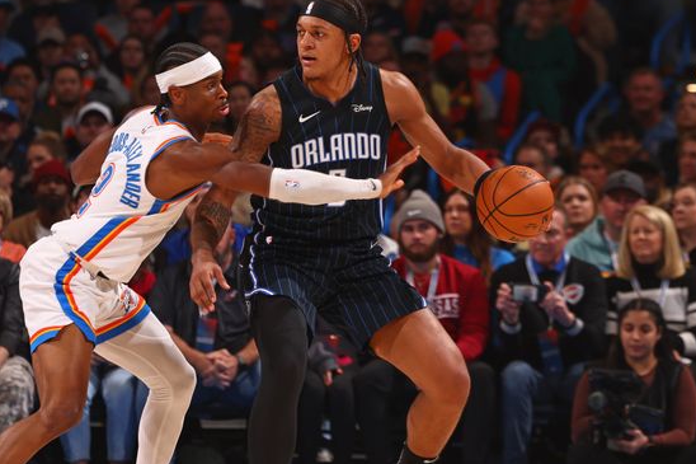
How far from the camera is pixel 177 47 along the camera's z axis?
11.2 m

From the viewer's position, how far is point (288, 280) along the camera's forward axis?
1123cm

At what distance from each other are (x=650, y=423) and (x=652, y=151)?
724 centimetres

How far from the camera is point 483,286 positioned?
17331 millimetres

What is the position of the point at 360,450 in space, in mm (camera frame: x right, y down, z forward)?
(71, 1283, 17535)

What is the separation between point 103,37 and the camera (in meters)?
25.3

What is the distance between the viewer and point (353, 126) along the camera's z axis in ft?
37.3

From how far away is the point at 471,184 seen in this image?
11478 mm

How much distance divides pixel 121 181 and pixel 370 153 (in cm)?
105

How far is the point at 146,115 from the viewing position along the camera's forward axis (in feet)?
36.9

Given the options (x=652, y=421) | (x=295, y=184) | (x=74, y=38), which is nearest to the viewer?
(x=295, y=184)

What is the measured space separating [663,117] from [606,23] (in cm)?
206

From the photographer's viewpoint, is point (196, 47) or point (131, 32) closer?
point (196, 47)

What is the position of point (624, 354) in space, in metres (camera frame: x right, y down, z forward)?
(1.55, 0.69, 16.82)

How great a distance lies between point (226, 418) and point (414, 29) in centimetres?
915

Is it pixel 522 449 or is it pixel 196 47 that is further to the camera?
pixel 522 449

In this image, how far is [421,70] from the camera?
23.5 metres

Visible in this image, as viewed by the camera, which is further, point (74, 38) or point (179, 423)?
point (74, 38)

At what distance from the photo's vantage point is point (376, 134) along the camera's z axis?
11474 millimetres

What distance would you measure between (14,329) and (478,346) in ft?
8.72

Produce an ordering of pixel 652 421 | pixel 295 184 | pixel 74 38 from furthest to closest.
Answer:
pixel 74 38
pixel 652 421
pixel 295 184

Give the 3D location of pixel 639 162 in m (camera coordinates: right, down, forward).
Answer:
(2.03, -0.49, 20.85)

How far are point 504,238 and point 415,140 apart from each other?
2.54 feet
